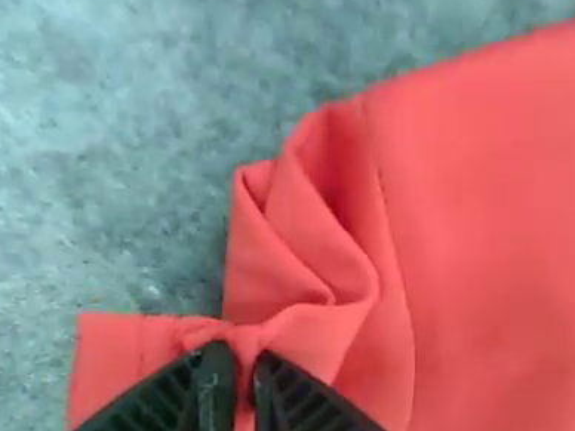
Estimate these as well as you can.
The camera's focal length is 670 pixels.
So how far away from us is the surface at (529,92) in this picture?

Somewhere near 5.7 in.

Compute the depth of the surface at (111,95) in camera coordinates.

I'd say 6.0 in.

How far away does the surface at (350,132) sit from the point where this was shot?

About 5.7 in.

Please report the distance between the lens and the surface at (97,310).

The camera is 6.3 in from the surface at (97,310).

How far is the surface at (141,159) from me, looking through this camera?

The depth is 6.1 in.

Compute the depth of the surface at (386,139) in camera coordinates.

I'd say 5.7 in.

Under 11 in from the camera, the surface at (516,419)? (Y/N)

Y

